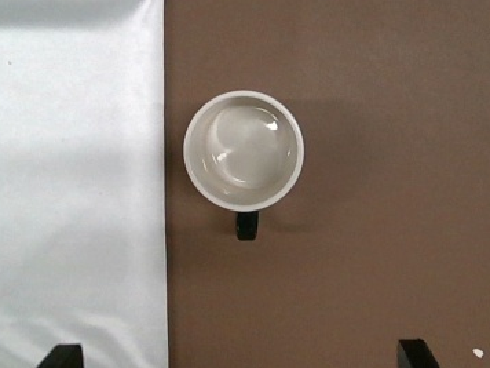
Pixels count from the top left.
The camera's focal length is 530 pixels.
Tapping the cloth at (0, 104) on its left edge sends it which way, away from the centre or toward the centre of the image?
toward the centre
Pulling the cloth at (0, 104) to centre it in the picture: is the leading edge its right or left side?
right
